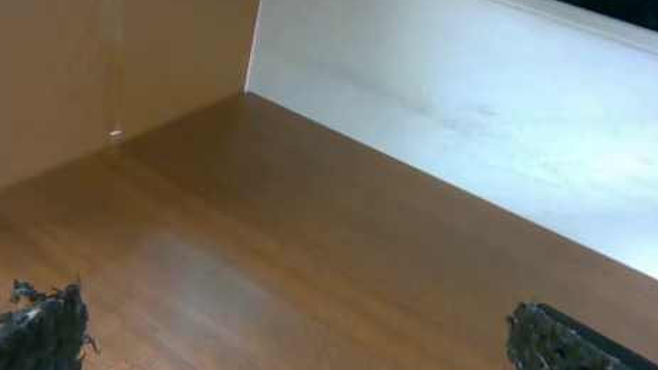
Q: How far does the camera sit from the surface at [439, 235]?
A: I'd estimate 80 cm.
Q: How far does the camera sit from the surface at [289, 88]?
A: I'd estimate 104 cm.
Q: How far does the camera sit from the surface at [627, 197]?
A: I'd estimate 85 cm.
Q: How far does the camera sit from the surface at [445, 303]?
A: I'd estimate 66 cm.
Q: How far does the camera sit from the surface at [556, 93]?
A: I'd estimate 83 cm.
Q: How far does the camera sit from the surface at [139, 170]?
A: I'd estimate 71 cm.
